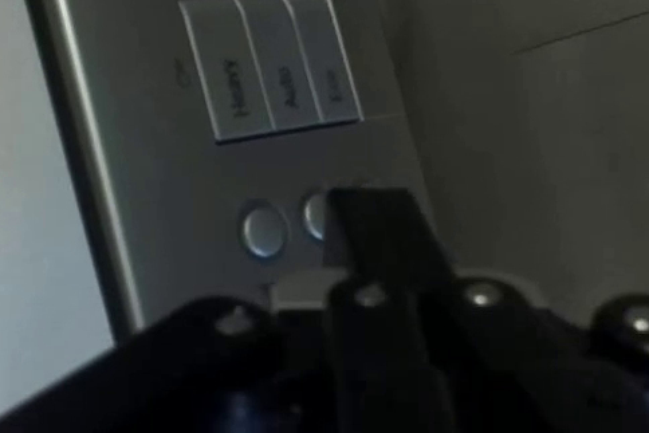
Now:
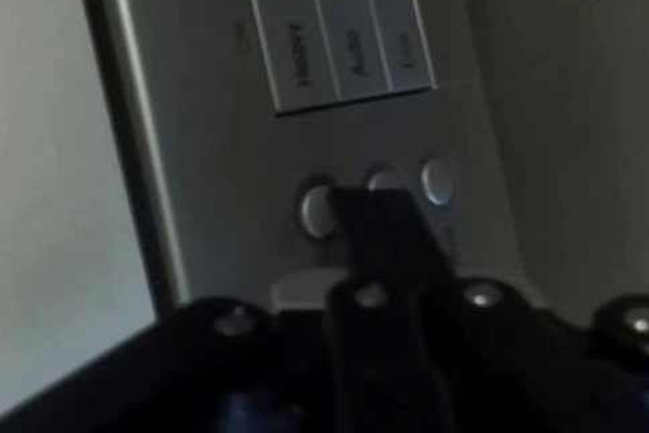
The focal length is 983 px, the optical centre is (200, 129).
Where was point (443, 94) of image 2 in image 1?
[370, 125]
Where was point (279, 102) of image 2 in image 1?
[219, 132]
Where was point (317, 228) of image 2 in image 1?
[262, 247]
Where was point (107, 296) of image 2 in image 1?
[64, 307]
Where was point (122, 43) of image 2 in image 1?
[72, 77]
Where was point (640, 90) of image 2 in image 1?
[572, 146]
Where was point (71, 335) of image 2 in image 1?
[32, 342]
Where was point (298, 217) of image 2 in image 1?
[241, 239]
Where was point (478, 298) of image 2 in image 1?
on the gripper
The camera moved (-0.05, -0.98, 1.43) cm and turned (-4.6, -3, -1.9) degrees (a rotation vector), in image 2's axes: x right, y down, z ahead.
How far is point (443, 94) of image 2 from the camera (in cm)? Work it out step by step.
Match in image 1: (370, 125)
Lens distortion: small
With the camera's turn undone = (370, 125) rotated by (4.6, 3, 1.9) degrees = (426, 52)
Parallax in y = 52 − 94 = -42 px
Pixels from centre = 52 − 129 = -77 px
Depth = (focal length × move down − pixels from centre × move ahead) / parallax = (983 × (-0.98) − (-77) × 1.43) / (-42) = (-963.34 − (-110.11)) / (-42) = -853.23 / (-42) = 20.3 cm
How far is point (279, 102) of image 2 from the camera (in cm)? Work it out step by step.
Match in image 1: (219, 132)
Lens distortion: small
With the camera's turn undone = (219, 132) rotated by (4.6, 3, 1.9) degrees = (272, 54)
Parallax in y = 54 − 102 = -48 px
Pixels from centre = 54 − 129 = -75 px
Depth = (focal length × move down − pixels from centre × move ahead) / parallax = (983 × (-0.98) − (-75) × 1.43) / (-48) = (-963.34 − (-107.25)) / (-48) = -856.09 / (-48) = 17.8 cm
